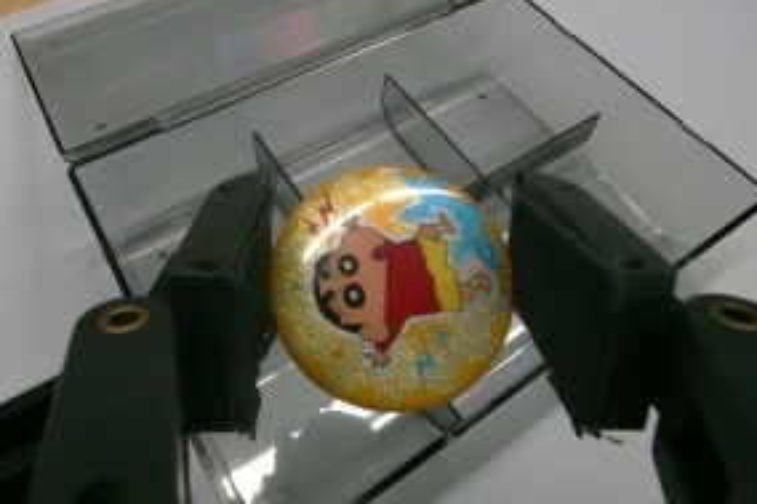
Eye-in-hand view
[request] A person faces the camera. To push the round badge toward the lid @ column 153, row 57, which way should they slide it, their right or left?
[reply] Right
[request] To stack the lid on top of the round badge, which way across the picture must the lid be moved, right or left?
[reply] Right
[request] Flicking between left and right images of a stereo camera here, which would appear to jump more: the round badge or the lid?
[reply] The round badge
